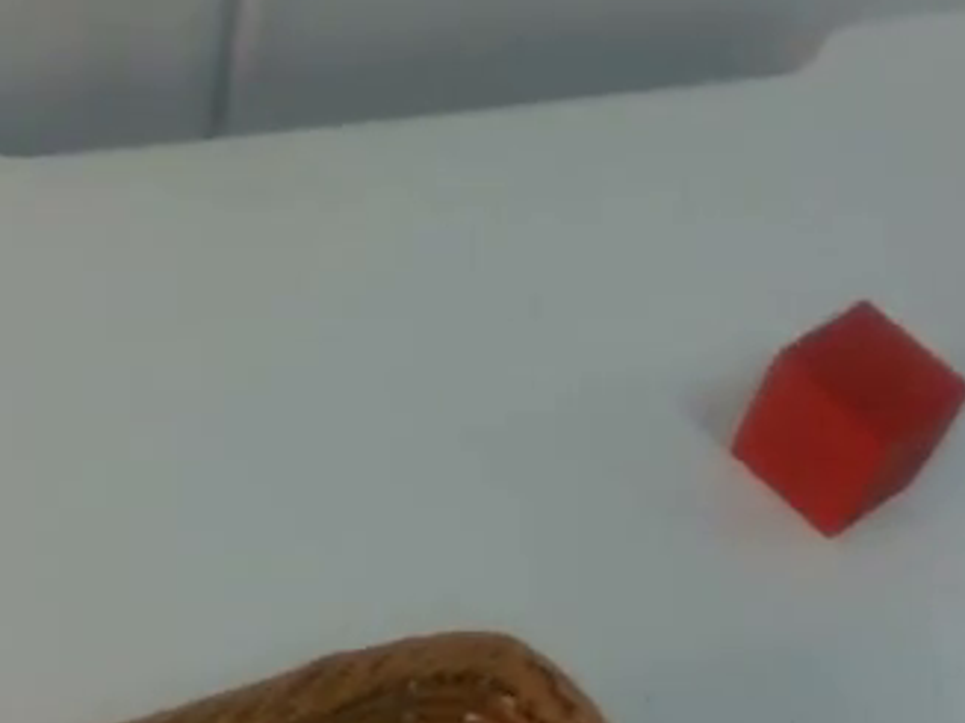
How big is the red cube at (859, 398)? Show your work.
Actual span ≈ 6.8 cm
Edge pixels: (781, 495), (911, 335)
Span in the image = √((911 − 781)² + (495 − 335)²) = 206 px
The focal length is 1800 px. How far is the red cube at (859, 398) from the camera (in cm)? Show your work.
Distance = focal length × actual span / span in the image = 1800 × 6.8 / 206 = 59.4 cm
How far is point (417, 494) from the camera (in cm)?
58.7
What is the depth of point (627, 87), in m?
0.799
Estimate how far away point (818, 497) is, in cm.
60.9
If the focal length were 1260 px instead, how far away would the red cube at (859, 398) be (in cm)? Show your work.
Distance = focal length × actual span / span in the image = 1260 × 6.8 / 206 = 41.6 cm
